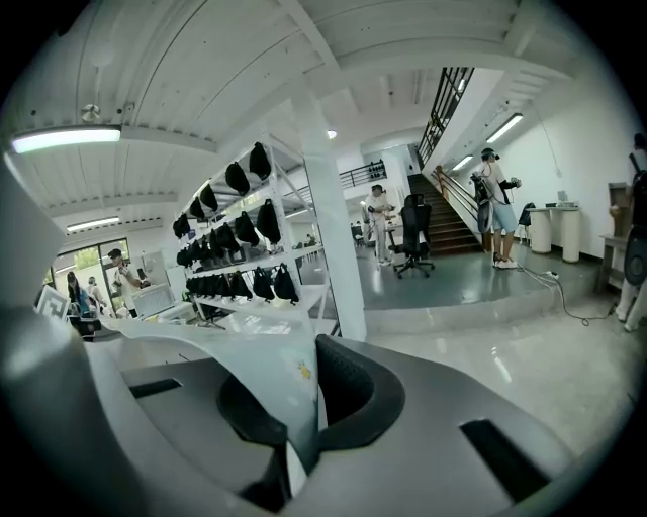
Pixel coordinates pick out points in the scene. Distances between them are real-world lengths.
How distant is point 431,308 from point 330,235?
1137 mm

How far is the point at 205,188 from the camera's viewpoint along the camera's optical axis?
109.8 cm

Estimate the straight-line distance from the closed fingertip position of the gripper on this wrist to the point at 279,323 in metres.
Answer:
1.96

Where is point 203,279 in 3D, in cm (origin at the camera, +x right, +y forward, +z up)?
(-131.3, 145.2, -22.1)

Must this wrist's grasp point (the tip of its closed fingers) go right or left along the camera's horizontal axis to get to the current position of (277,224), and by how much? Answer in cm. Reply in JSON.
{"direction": "left", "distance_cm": 26.5}

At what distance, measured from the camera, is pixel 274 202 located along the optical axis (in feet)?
2.91

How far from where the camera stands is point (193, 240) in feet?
4.76

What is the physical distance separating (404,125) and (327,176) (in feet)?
20.54

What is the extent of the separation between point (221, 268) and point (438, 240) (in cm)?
377.0

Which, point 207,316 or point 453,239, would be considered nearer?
point 207,316

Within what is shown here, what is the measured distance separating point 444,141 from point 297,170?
4101mm

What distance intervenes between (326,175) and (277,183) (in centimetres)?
51.0

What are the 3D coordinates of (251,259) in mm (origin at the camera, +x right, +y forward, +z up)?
(-648, 1335, 3)

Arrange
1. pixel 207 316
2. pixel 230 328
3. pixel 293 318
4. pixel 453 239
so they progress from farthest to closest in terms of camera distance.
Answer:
pixel 453 239
pixel 207 316
pixel 230 328
pixel 293 318

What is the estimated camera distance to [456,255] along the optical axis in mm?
2282

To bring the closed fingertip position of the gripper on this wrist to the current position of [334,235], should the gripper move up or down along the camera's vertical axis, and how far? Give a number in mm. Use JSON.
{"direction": "up", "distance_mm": 253}

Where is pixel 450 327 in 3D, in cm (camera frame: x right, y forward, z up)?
(121.5, 112.3, -64.7)

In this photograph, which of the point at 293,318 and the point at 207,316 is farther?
the point at 207,316

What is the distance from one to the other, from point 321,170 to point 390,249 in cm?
153.2

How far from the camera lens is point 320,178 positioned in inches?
48.03

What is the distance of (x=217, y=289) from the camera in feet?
4.08

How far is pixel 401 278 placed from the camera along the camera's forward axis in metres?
2.06

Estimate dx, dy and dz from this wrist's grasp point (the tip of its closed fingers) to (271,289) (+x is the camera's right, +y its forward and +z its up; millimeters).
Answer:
(-355, 957, -164)

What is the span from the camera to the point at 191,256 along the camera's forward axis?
4.845 ft

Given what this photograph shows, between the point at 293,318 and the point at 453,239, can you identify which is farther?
the point at 453,239

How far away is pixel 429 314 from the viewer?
47.21 inches

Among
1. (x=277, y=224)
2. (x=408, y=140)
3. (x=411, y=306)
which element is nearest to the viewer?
(x=277, y=224)
